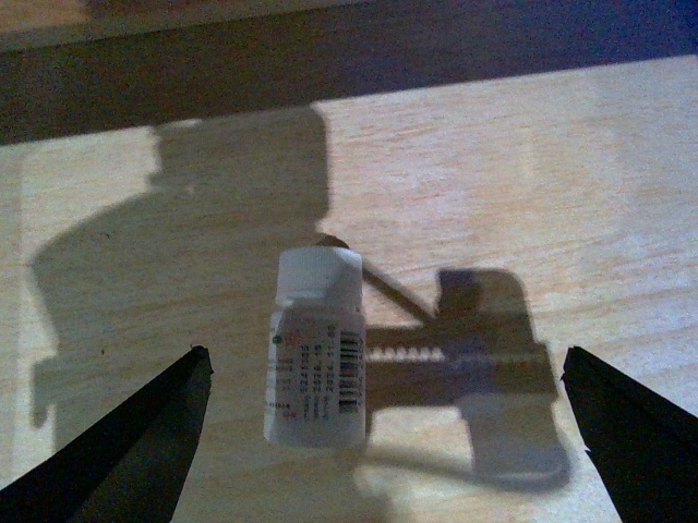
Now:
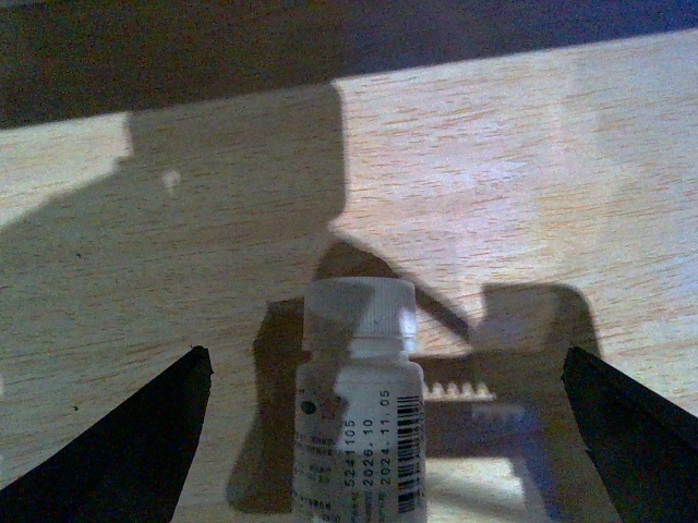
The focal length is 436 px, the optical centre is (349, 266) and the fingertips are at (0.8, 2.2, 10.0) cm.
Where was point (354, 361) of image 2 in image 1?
[311, 306]
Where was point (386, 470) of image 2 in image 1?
[330, 381]
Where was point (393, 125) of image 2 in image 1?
[355, 139]
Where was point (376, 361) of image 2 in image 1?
[327, 306]
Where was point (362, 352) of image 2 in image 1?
[317, 300]
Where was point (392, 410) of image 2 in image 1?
[336, 340]
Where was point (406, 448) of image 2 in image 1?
[347, 368]
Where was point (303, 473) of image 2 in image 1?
[272, 387]
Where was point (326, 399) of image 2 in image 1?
[290, 332]
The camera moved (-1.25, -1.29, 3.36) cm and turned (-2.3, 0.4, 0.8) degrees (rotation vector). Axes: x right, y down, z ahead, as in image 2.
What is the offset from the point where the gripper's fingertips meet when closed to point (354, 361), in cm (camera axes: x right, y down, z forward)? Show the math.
Same point in image 1: (311, 306)
Lens distortion: small
Corrected for the turn = (311, 306) rotated by (2.3, -0.4, -0.8) degrees = (308, 289)
Shift in y = 289 − 361 = -72 px
Pixels from centre = 289 − 266 = 23 px
Depth = (focal length × move down − pixels from centre × move ahead) / shift = (436 × (-1.29) − 23 × 3.36) / (-72) = (-562.44 − 77.28) / (-72) = -639.72 / (-72) = 8.9 cm
Right of the camera = (x − centre x) × depth / focal length = (354 − 349) × 8.9 / 436 = 0.1 cm
Down from the camera = (y − centre y) × depth / focal length = (361 − 266) × 8.9 / 436 = 1.9 cm
From the fingertips = (right, down, depth) − fingertips = (0.1, 1.9, 8.9) − (0.8, 2.2, 10.0) = (-0.7, -0.3, -1.1) cm
Between the fingers? yes
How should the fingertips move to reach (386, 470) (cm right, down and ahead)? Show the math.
Same point in image 1: (330, 381)
Lens distortion: small
Corrected for the turn = (330, 381) rotated by (2.3, -0.4, -0.8) degrees = (329, 363)
Shift in y = 363 − 470 = -107 px
Pixels from centre = 363 − 266 = 97 px
Depth = (focal length × move down − pixels from centre × move ahead) / shift = (436 × (-1.29) − 97 × 3.36) / (-107) = (-562.44 − 325.92) / (-107) = -888.36 / (-107) = 8.3 cm
Right of the camera = (x − centre x) × depth / focal length = (386 − 349) × 8.3 / 436 = 0.7 cm
Down from the camera = (y − centre y) × depth / focal length = (470 − 266) × 8.3 / 436 = 3.9 cm
From the fingertips = (right, down, depth) − fingertips = (0.7, 3.9, 8.3) − (0.8, 2.2, 10.0) = (-0.1, 1.7, -1.7) cm
Between the fingers? yes
